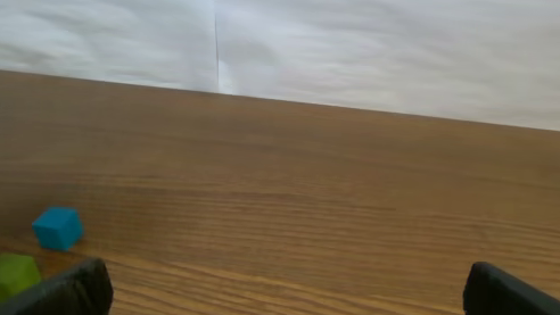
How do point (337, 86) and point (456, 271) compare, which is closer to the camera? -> point (456, 271)
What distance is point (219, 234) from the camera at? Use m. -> 0.360
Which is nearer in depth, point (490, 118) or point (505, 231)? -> point (505, 231)
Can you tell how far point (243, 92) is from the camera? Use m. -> 0.655
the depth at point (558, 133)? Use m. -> 0.580
